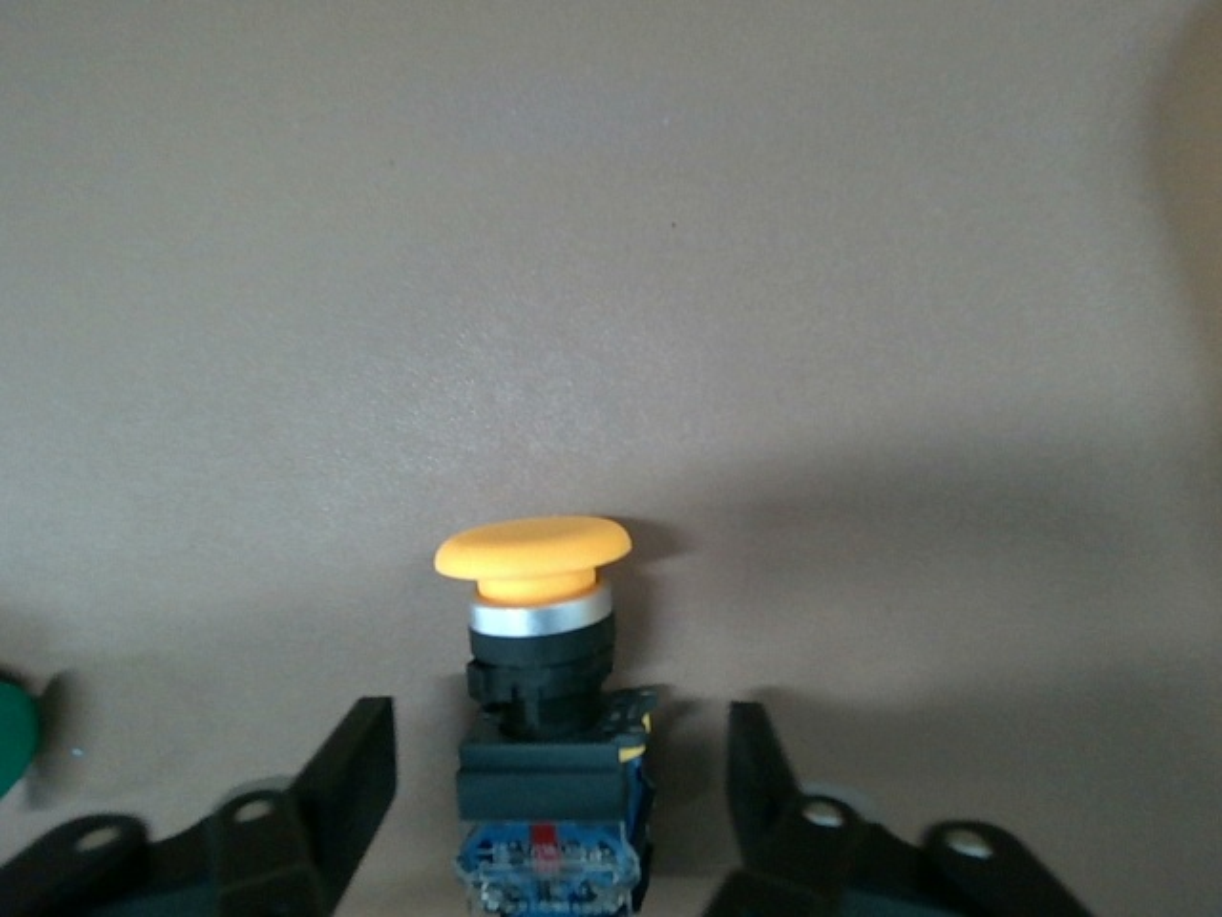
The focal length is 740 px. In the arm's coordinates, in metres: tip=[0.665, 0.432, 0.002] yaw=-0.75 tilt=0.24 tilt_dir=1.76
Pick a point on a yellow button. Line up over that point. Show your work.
Yellow button: at (543, 763)
Going straight down, the gripper lands at: (567, 730)
Gap right in the image ≈ 0.002 m
Gap up in the image ≈ 0.003 m
Image right, in the arm's axes = (cos(yaw), sin(yaw)) = (cos(-0.75), sin(-0.75)) = (0.732, -0.682)
Image up, in the arm's axes = (-sin(yaw), cos(yaw)) = (0.682, 0.732)
Move = gap right × image right + gap up × image up = 0.002 × (0.732, -0.682) + 0.003 × (0.682, 0.732) = (0.004, 0.001) m
New position = tip + move = (0.665, 0.432) + (0.004, 0.001) = (0.669, 0.433) m
Distance to move = √(0.004² + 0.001²) = 0.004 m
Lined up before moving (within 0.02 m)? 0.004 < 0.02, so yes
